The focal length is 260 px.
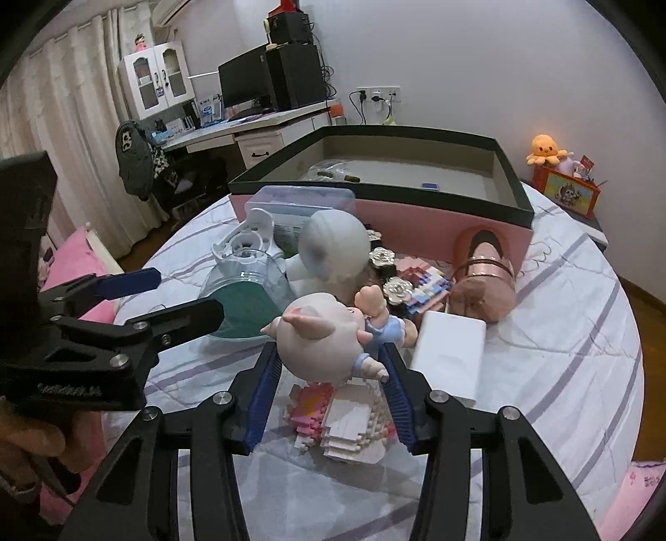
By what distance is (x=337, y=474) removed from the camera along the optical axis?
101 mm

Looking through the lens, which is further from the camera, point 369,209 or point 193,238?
point 193,238

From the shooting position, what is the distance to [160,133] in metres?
1.594

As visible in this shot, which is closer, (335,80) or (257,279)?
(257,279)

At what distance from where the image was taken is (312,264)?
15.0 cm

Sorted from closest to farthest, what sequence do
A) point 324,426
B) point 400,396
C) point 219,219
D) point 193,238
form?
point 400,396 < point 324,426 < point 193,238 < point 219,219

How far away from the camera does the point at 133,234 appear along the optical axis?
190.2 centimetres

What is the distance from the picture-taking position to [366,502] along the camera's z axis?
3.44 inches

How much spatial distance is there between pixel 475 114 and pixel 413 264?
126.5 cm

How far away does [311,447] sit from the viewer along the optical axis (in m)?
0.112

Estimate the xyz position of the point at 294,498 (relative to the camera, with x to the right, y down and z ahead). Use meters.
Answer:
(-0.016, 0.104, 0.093)

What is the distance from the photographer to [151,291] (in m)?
0.222

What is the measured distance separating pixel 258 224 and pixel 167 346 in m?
0.128

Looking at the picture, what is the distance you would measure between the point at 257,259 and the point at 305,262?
30mm

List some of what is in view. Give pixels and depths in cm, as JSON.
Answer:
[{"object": "pig figurine", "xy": [319, 336], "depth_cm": 9.7}, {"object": "rose-gold cylinder", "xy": [484, 282], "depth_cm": 13.1}, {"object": "flat white block", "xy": [449, 348], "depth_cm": 12.1}, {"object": "pink-and-white brick model", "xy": [340, 412], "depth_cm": 10.3}]

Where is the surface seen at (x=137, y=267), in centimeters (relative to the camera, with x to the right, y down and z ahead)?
(-156.7, -14.8, 167.7)

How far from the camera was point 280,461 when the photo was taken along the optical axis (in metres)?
0.108

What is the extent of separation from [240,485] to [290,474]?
2.9 cm
